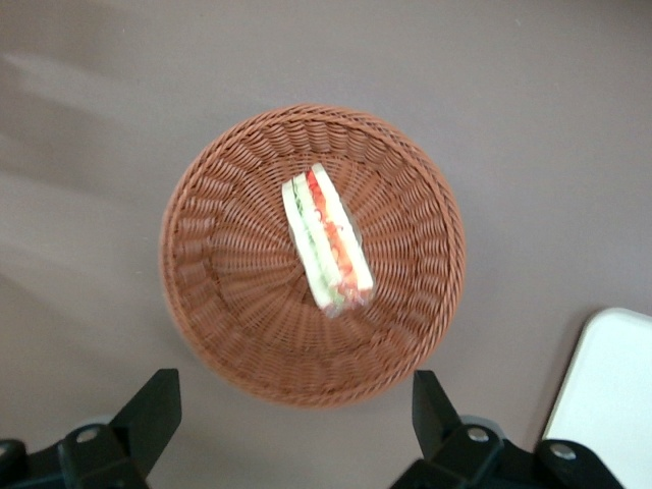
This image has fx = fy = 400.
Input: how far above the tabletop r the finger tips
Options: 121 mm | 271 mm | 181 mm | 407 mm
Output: 271 mm
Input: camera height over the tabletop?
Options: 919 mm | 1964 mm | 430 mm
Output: 430 mm
